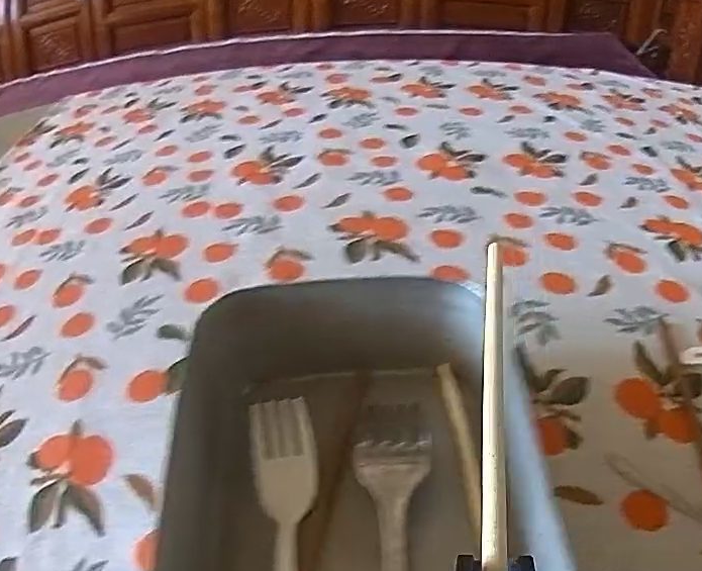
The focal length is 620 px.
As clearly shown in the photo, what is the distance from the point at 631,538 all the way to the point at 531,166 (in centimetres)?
31.6

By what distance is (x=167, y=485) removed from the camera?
0.602 ft

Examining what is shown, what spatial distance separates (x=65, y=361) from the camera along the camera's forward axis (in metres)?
0.315

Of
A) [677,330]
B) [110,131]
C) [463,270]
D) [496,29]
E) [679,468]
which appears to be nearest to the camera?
[679,468]

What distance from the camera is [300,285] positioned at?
0.849 ft

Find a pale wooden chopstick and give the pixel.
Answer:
(494, 399)

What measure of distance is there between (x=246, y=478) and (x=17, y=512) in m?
0.113

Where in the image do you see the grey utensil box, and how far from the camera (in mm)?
(193, 380), 230 mm

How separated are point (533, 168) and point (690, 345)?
0.205 metres

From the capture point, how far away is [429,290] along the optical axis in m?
0.258

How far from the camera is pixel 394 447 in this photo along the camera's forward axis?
23.4cm

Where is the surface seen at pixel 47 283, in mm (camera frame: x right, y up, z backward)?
(-200, 11, -375)

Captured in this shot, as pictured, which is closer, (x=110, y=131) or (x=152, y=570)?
(x=152, y=570)

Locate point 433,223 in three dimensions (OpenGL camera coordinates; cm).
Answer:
(5.1, 3.9, -39.3)

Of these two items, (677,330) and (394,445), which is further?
(677,330)

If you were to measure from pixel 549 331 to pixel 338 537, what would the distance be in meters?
0.156

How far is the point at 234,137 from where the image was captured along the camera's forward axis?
518mm

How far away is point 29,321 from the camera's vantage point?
13.60 inches

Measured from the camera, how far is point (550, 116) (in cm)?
54.2
